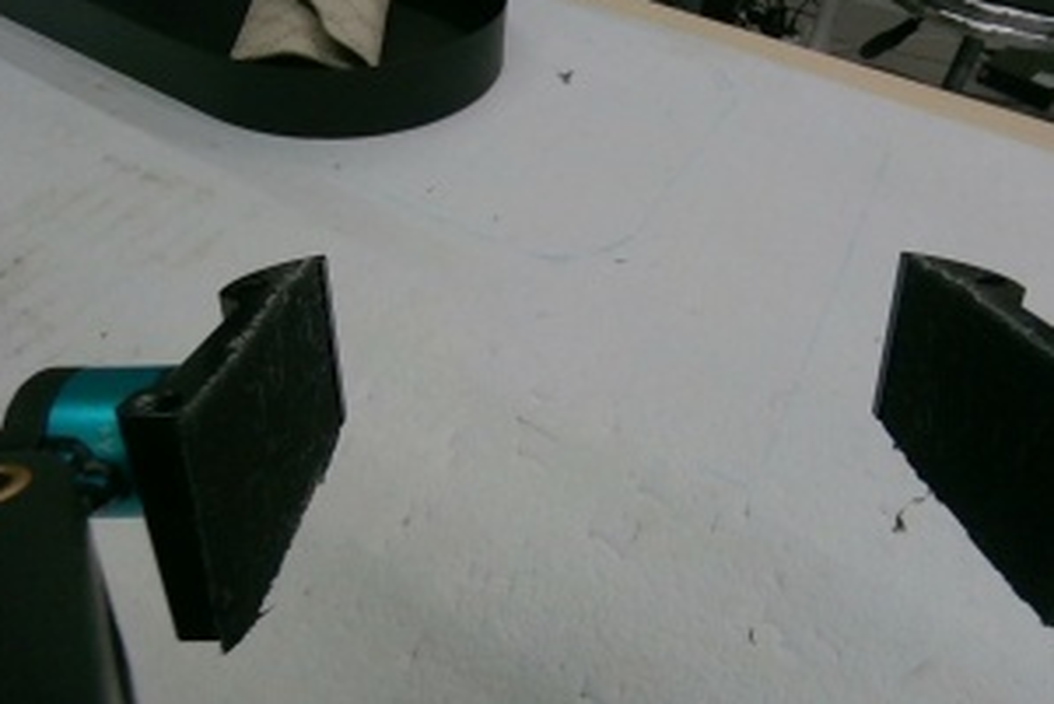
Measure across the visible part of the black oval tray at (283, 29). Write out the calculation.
Actual size ≈ 21.1 cm
Edge pixels: (36, 29), (502, 29)
Apparent size = 502 - 36 = 466 px
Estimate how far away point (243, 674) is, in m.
0.161
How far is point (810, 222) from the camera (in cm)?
29.3
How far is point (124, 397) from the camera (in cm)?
8.1
